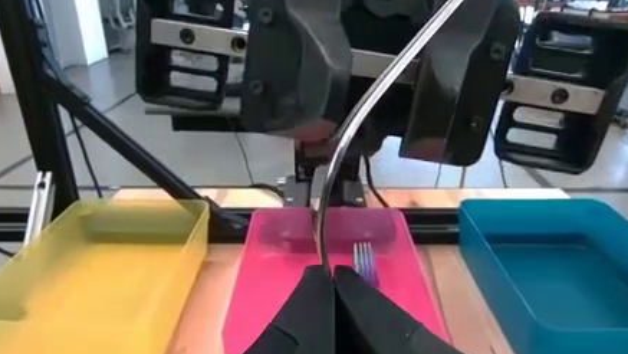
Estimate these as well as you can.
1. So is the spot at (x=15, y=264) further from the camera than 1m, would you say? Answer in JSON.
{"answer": false}
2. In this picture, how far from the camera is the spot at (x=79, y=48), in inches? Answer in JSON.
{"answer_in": 210.7}
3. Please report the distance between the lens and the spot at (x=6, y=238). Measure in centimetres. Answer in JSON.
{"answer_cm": 63.7}
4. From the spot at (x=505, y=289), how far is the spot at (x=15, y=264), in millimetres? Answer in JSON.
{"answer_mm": 510}
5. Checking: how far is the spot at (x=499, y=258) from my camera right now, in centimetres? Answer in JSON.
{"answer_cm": 60.1}
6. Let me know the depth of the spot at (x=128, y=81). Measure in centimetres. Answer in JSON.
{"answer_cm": 490.5}
